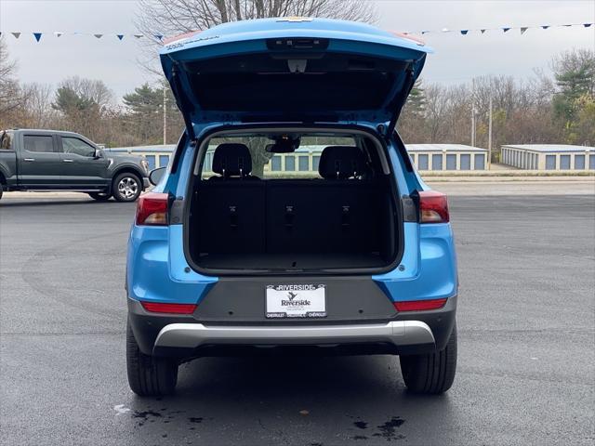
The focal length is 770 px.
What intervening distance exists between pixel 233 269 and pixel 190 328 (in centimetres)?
39

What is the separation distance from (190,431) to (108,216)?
12.7m

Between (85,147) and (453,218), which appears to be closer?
(453,218)

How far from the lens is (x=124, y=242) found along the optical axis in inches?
471

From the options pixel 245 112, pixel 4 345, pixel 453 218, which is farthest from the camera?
pixel 453 218

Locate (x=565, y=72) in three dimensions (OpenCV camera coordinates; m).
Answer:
(21.63, -12.11, 62.25)

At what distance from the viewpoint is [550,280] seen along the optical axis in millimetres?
8695

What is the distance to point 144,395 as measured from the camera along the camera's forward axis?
14.9 ft

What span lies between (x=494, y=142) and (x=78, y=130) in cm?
3124

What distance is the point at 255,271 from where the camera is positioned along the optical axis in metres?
3.96

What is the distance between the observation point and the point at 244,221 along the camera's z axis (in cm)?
489

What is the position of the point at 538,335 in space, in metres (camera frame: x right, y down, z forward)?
(1.89, 0.88, 6.04)

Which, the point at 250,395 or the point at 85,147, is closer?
the point at 250,395

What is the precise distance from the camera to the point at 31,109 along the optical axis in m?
56.5

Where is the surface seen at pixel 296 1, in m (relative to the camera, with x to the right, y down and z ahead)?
(-0.05, -7.50, 26.09)

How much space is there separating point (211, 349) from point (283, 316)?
1.31ft

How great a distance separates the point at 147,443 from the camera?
12.6ft

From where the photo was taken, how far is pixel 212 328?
150 inches

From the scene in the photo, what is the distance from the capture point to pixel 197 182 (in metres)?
4.62

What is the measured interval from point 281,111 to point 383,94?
640 mm

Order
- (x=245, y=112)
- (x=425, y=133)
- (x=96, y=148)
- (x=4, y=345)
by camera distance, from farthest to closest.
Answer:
(x=425, y=133), (x=96, y=148), (x=4, y=345), (x=245, y=112)

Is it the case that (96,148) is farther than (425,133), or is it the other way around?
(425,133)

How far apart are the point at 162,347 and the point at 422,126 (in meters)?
61.6
